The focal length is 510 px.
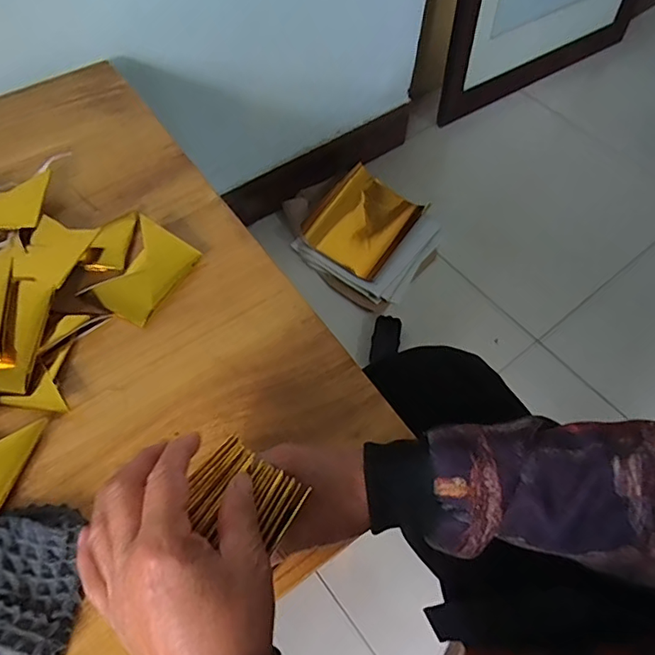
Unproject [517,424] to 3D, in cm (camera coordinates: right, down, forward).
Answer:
(12.5, 6.4, 33.6)

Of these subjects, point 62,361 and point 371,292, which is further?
point 371,292

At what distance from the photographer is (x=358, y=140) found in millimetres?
1130

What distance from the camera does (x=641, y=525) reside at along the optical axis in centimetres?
28.8

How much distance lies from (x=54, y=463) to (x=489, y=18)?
1.22 metres

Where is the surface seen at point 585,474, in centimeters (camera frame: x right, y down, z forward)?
(15.5, 8.9, 30.7)

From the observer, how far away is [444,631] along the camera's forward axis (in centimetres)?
45.6

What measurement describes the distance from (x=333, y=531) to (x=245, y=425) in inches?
5.04

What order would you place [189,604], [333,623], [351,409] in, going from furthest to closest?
[333,623]
[351,409]
[189,604]

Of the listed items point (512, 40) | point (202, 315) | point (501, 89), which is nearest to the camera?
point (202, 315)

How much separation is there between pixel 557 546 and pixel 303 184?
3.169 ft

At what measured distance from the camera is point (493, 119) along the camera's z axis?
1346 millimetres

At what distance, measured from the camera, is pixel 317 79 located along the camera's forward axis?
1.05m

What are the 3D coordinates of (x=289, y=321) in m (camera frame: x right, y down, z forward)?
(-0.035, -0.006, 0.470)

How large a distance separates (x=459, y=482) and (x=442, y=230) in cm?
86.5

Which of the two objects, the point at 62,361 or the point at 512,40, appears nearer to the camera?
the point at 62,361

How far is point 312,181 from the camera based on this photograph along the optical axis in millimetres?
1147

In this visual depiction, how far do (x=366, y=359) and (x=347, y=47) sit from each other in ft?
2.07

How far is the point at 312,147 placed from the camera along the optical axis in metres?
1.11

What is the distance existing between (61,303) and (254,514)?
1.032 ft

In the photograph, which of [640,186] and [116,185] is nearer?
[116,185]

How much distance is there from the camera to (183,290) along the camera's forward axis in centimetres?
48.6

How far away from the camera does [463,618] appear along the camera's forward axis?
0.45 meters
